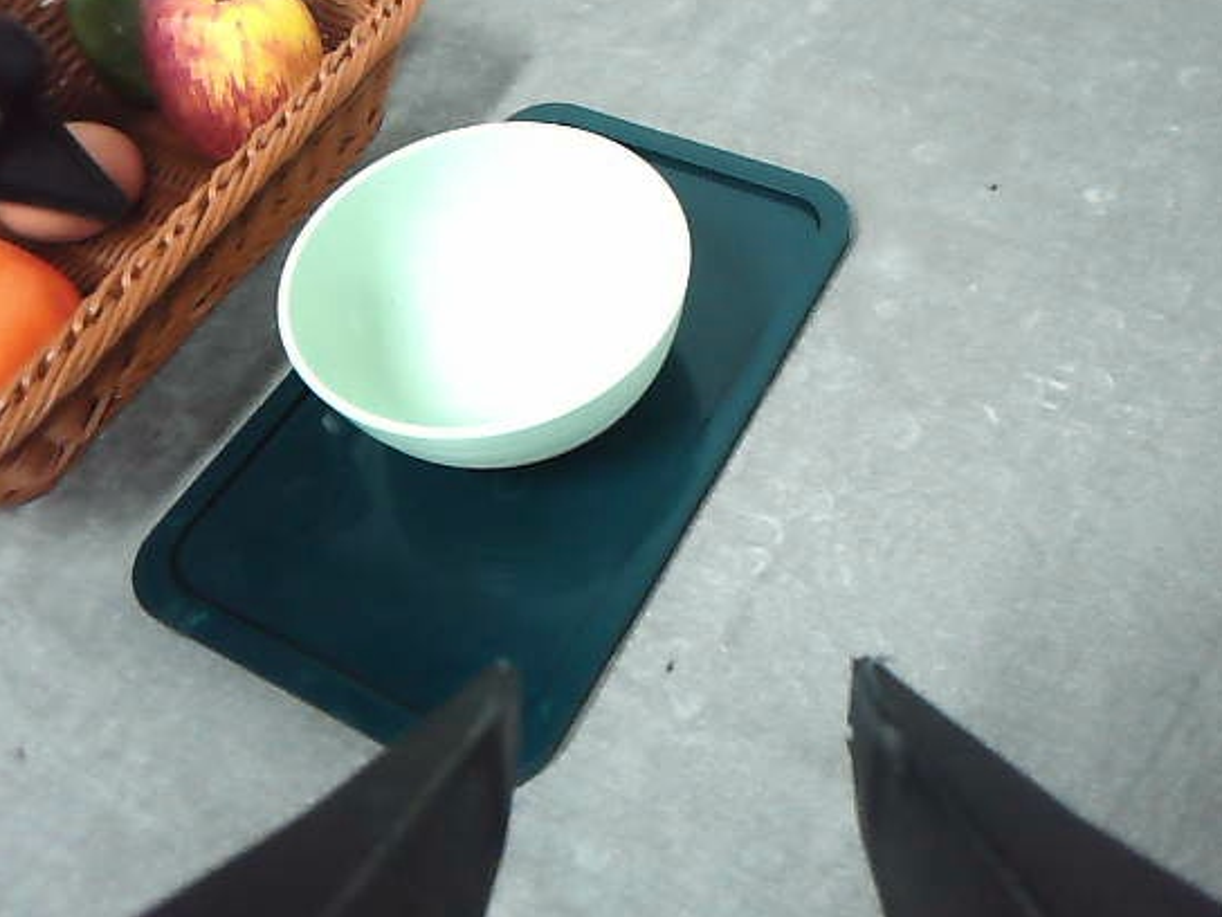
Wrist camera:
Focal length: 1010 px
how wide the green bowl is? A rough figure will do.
Approximately 13 centimeters.
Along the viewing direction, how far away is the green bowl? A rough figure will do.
Approximately 38 centimeters.
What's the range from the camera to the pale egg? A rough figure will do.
Approximately 40 centimeters.
